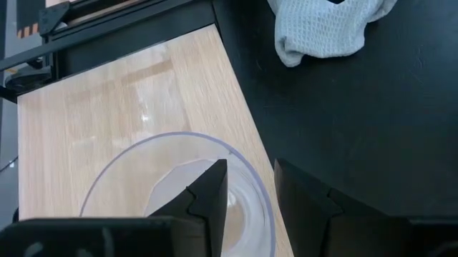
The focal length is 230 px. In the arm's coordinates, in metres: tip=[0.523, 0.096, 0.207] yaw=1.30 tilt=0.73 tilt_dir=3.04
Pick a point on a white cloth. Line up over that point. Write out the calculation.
White cloth: pixel (322, 28)
Spot straight below the gripper: (258, 187)
Error right in the picture ~ 0.094 m
Error up in the picture ~ 0.229 m
Picture right, in the arm's axes = (cos(yaw), sin(yaw)) = (cos(1.30), sin(1.30)) = (0.267, 0.964)
Picture up, in the arm's axes = (-sin(yaw), cos(yaw)) = (-0.964, 0.267)
Move = error right * picture right + error up * picture up = 0.094 * (0.267, 0.964) + 0.229 * (-0.964, 0.267) = (-0.196, 0.152) m
Goal = tip + move = (0.523, 0.096) + (-0.196, 0.152) = (0.327, 0.248) m
Distance to move = sqrt((-0.196)**2 + 0.152**2) = 0.248 m
Already lined up (within 0.02 m)? 0.248 >= 0.02, so no
